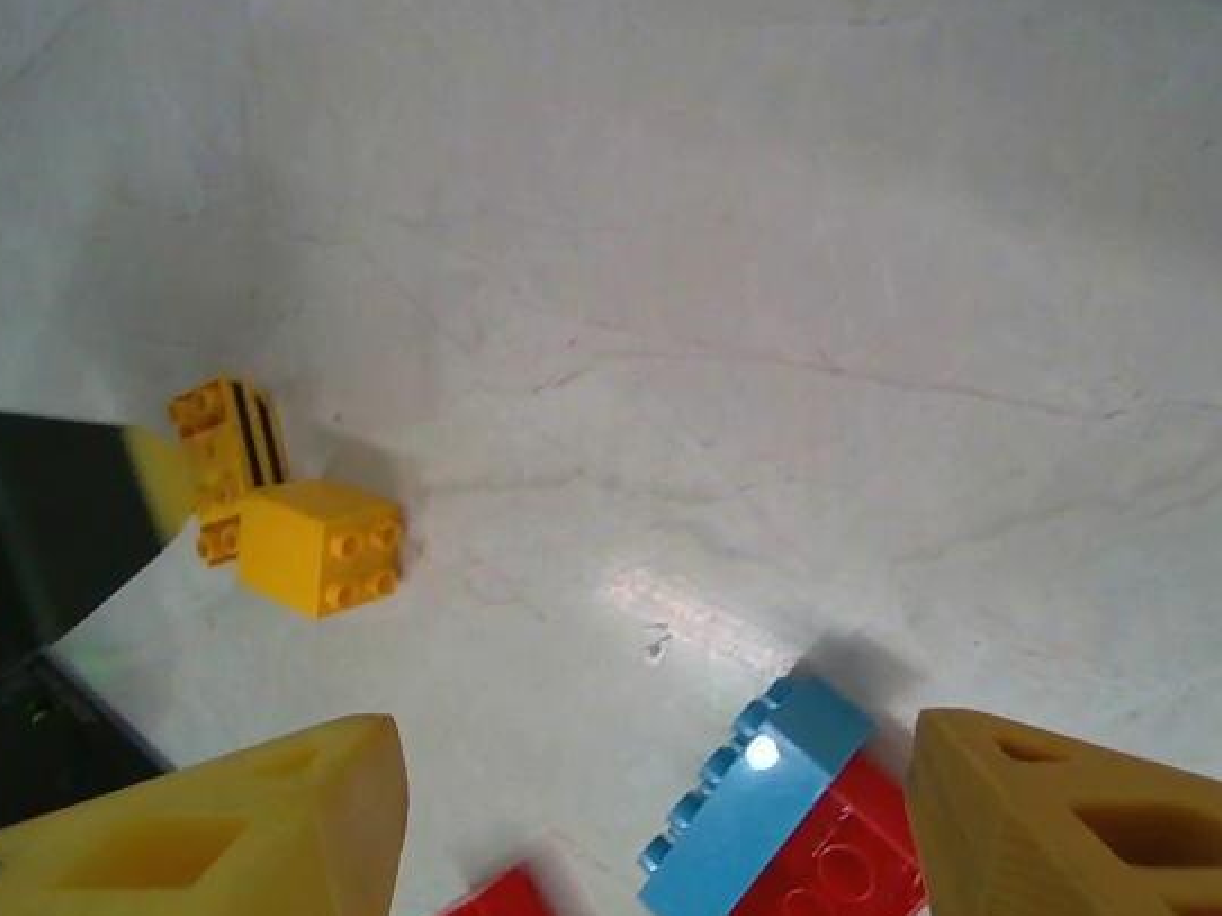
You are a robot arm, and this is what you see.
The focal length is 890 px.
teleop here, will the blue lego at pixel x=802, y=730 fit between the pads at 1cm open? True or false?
false

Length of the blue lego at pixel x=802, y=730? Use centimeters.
6.9cm

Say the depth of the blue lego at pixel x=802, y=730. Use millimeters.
198mm

